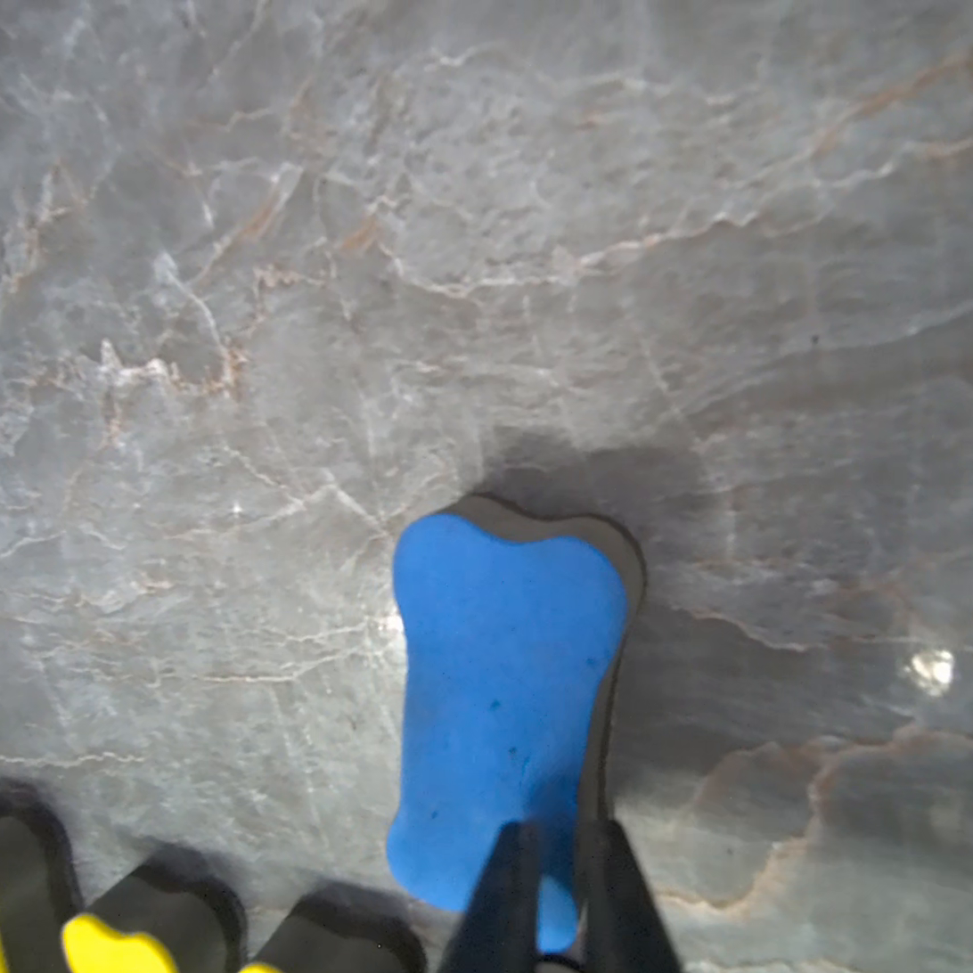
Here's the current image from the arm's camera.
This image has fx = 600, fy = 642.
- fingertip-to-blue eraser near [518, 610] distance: 4 centimeters
